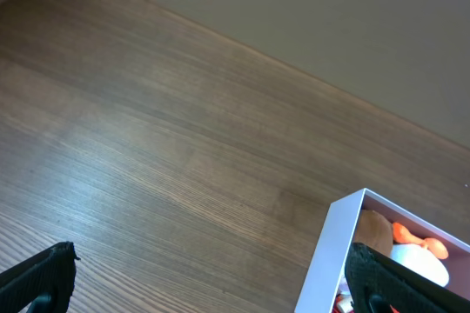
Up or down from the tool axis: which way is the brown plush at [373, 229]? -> It's down.
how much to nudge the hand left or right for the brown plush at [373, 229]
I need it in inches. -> It comes to 8.9 inches to the right.
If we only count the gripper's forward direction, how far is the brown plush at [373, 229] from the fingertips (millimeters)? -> The brown plush at [373, 229]: 238 millimeters.
